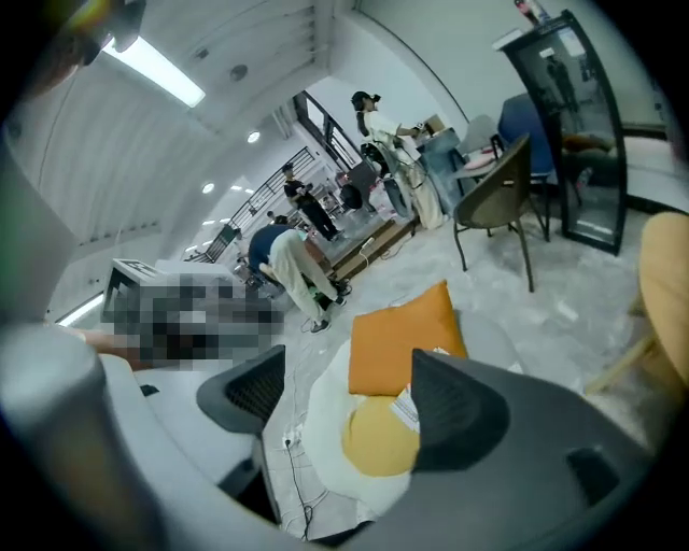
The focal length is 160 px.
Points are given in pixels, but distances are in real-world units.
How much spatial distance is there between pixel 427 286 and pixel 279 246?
124.0 centimetres

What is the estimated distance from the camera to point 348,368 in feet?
2.331

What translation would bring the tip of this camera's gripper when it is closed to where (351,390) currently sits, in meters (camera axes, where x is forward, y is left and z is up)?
(0.495, -0.029, -0.452)

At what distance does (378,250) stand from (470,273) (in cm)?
116.6

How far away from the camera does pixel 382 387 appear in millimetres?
511

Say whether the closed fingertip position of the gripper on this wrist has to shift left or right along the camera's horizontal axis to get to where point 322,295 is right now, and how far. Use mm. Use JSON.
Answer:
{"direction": "left", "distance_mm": 270}

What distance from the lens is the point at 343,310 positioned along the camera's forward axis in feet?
5.258

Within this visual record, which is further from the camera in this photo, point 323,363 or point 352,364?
point 323,363

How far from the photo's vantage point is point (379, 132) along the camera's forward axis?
45.15 inches

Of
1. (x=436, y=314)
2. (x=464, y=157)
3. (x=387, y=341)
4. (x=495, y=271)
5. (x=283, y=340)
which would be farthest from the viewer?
(x=283, y=340)

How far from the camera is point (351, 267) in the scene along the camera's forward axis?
2.042 meters

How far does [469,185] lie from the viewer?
48.73 inches

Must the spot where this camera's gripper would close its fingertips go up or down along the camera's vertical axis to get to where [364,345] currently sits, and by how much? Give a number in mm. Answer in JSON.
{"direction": "down", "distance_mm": 276}

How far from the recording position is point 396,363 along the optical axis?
20.28 inches

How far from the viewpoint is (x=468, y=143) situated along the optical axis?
99.5 centimetres

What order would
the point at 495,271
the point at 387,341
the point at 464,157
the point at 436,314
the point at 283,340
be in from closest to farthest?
the point at 436,314 → the point at 387,341 → the point at 495,271 → the point at 464,157 → the point at 283,340

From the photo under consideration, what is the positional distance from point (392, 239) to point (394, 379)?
1.676 metres

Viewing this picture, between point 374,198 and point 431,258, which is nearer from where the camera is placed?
point 431,258

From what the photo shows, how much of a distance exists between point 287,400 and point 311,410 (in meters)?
0.685

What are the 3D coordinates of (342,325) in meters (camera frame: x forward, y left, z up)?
(1.428, 0.032, -0.490)

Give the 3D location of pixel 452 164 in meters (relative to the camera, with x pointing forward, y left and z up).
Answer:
(1.170, -0.970, 0.982)

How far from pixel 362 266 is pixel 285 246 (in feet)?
3.138

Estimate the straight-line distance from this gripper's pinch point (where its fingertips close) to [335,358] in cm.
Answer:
80.9

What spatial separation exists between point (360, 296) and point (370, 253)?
24.61 inches

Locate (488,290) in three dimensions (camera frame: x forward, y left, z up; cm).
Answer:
(72.8, -78.1, -10.3)

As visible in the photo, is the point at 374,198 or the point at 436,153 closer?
the point at 436,153

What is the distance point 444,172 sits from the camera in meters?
1.220
